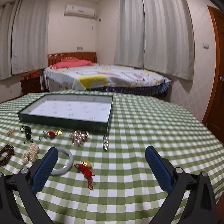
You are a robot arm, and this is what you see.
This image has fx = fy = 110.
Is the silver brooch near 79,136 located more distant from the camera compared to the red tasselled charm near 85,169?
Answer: yes
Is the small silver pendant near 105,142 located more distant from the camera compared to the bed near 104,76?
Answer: no
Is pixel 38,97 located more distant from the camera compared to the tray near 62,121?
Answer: yes
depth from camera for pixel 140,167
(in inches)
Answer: 7.3 in
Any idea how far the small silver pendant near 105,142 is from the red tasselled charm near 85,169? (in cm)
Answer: 8.5 cm
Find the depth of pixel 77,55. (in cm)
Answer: 245.8 cm
